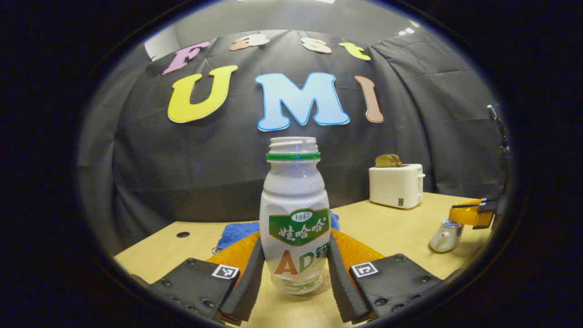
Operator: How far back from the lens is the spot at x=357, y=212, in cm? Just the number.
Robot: 48.8
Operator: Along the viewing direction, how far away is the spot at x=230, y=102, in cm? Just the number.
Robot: 52.4
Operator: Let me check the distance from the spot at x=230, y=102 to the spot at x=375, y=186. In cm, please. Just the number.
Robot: 73.7
